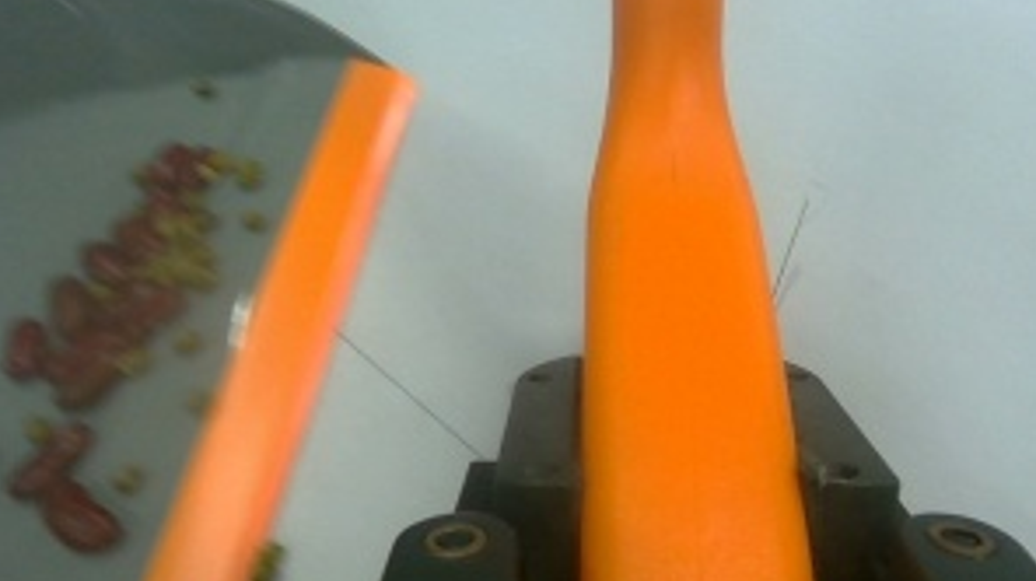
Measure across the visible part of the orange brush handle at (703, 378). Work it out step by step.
Actual size ≈ 2.2 cm
Edges: (586, 378), (782, 378)
Apparent size = 782 - 586 = 196 px
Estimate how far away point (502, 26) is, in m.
0.212
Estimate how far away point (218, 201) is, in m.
0.183
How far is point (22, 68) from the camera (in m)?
0.204
